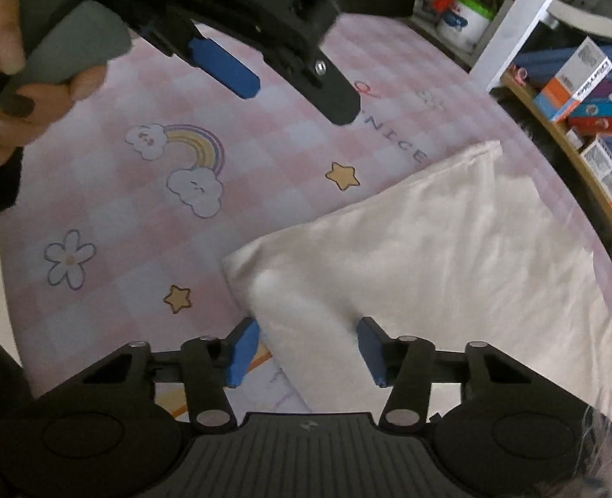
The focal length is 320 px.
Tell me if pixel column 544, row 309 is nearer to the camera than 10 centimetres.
nope

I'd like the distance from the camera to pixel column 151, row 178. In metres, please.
approx. 0.196 metres

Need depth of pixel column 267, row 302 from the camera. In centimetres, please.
approx. 17.5 centimetres

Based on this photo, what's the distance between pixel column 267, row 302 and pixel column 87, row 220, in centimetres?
approx. 12.7 centimetres

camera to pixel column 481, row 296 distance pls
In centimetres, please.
approx. 21.3 centimetres

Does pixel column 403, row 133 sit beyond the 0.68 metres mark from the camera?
nope

